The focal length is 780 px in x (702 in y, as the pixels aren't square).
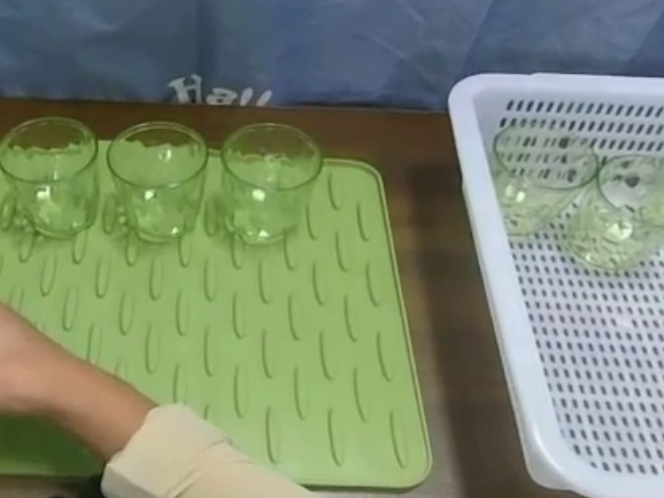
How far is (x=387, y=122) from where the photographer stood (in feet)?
2.407

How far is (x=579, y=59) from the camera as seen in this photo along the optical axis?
72.5 centimetres

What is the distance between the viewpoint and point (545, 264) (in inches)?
23.94

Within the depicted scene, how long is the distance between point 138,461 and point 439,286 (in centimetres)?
31.1

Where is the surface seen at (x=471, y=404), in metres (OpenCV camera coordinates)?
(0.090, 0.115, 0.552)

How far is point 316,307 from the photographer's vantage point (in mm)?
580

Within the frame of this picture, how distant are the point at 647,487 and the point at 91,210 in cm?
41.1

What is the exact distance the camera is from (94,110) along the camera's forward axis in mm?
681

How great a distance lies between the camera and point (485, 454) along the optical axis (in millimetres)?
532

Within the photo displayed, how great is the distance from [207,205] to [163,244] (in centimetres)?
5.3

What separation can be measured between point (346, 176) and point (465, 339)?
0.177 meters

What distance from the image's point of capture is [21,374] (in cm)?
39.3

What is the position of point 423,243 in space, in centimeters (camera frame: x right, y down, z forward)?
(6.8, -0.5, 63.4)

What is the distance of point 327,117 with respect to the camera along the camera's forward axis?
0.722 meters

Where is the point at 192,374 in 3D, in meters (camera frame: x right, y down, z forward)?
(-0.095, 0.095, 0.525)

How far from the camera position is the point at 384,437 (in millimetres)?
524
